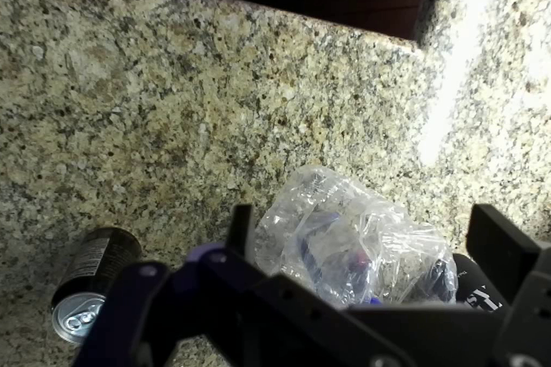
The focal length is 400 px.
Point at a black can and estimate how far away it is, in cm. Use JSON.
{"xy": [92, 273], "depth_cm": 35.7}
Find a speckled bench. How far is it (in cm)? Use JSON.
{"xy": [158, 121], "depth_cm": 42.0}
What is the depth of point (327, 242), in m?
0.436
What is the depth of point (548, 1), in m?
0.471
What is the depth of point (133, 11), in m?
0.380
